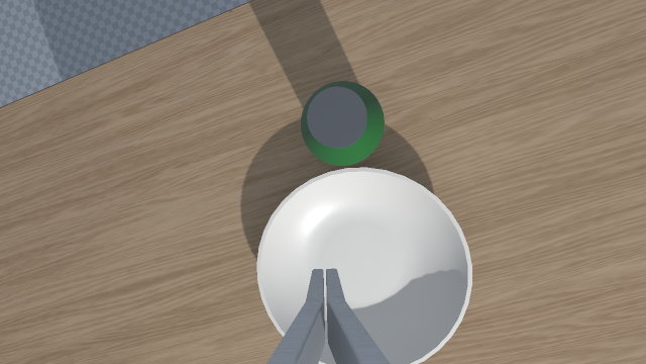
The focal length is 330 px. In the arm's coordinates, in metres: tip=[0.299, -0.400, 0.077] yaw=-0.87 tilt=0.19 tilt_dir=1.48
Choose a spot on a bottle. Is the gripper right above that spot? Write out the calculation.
Bottle: pixel (342, 123)
Spot straight below the gripper: (343, 226)
Offset right in the image ≈ 0.009 m
Offset up in the image ≈ 0.077 m
Image right, in the arm's axes = (cos(yaw), sin(yaw)) = (cos(-0.87), sin(-0.87)) = (0.645, -0.764)
Image up, in the arm's axes = (-sin(yaw), cos(yaw)) = (0.764, 0.645)
Move = offset right × image right + offset up × image up = 0.009 × (0.645, -0.764) + 0.077 × (0.764, 0.645) = (0.065, 0.043) m
Target = tip + move = (0.299, -0.400) + (0.065, 0.043) = (0.364, -0.357) m
Distance to move = √(0.065² + 0.043²) = 0.078 m
Lined up (within 0.02 m)? 0.078 ≥ 0.02, so no
